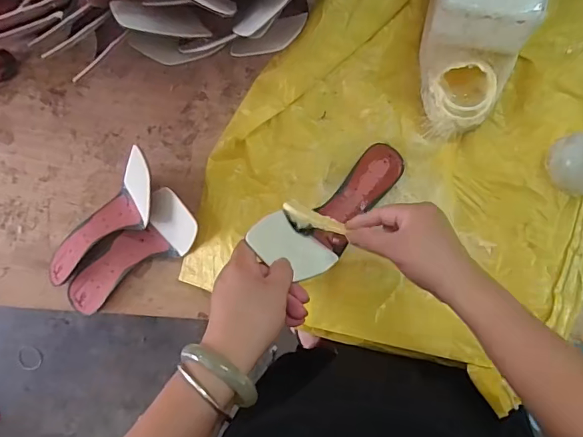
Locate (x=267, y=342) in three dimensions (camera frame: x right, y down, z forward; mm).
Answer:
(-19, 101, 369)

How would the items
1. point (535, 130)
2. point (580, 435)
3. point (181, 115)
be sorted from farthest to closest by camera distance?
point (181, 115), point (535, 130), point (580, 435)

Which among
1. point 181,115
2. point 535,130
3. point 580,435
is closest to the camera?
point 580,435

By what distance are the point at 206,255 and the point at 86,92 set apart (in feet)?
0.929

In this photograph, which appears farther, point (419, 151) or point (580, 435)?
point (419, 151)

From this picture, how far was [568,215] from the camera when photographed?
49.4cm

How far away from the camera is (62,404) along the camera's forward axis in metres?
1.466

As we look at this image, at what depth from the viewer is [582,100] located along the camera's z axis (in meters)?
0.491

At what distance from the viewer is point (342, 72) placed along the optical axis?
54.6 centimetres

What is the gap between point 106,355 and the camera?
146.4cm

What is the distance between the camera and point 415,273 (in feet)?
1.275

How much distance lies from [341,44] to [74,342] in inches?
50.54

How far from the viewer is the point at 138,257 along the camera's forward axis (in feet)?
1.989

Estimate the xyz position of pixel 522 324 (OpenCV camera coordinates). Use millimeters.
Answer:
(181, 83, 340)

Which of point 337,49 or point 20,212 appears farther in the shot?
point 20,212

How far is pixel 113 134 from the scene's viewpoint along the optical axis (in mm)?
622

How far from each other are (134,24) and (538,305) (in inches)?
21.62

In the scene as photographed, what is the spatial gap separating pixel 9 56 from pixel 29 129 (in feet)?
0.322

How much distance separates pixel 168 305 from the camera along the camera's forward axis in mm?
607

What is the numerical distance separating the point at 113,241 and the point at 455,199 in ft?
1.436

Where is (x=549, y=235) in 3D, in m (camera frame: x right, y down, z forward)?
(0.297, 0.019, 0.497)

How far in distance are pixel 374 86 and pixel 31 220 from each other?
1.627 ft

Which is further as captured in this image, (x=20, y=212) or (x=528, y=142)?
(x=20, y=212)
